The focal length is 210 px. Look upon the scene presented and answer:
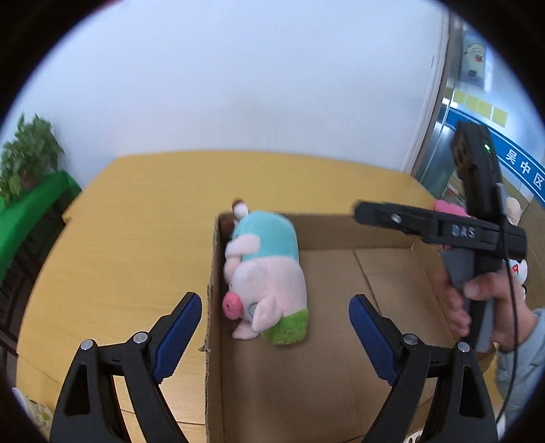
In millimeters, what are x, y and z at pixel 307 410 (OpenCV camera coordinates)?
(40, 206, 182)

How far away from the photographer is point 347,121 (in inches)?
28.67

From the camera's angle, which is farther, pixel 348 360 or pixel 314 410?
pixel 348 360

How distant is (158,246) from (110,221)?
0.174 meters

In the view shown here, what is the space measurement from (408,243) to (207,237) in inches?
16.76

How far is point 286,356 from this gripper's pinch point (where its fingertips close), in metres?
0.159

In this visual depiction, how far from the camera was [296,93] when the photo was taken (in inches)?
25.08

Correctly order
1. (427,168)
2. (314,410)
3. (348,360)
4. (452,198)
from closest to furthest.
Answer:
(314,410) < (348,360) < (452,198) < (427,168)

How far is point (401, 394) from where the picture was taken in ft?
0.142

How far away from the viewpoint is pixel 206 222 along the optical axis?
41.5cm

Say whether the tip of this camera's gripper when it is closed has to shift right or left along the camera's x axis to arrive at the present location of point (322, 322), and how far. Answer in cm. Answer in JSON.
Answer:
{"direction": "right", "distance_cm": 7.0}

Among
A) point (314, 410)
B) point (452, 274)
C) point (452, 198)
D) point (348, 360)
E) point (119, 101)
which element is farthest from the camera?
point (452, 198)

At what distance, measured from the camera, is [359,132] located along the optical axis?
30.03 inches

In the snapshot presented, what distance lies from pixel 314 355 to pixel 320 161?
2.205 ft

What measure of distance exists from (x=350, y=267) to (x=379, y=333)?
0.958ft

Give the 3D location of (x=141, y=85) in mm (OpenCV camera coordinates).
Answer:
(-482, -552, 499)

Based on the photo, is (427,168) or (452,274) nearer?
(452,274)

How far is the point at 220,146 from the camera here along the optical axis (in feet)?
2.451

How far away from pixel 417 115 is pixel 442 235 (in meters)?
0.969

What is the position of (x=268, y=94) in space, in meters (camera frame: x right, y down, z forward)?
(-0.018, -0.508, 0.631)

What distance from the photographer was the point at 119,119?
0.562 m

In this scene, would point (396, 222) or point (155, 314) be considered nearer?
point (396, 222)

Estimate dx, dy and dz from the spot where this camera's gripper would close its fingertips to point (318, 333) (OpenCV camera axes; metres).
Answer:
(0.062, 0.099, 0.133)

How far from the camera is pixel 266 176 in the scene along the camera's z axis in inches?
23.07

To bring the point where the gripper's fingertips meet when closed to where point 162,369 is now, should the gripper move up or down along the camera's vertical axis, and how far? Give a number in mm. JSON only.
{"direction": "down", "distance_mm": 18}

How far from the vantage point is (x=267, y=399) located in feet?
0.625

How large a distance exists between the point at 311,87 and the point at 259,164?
369mm
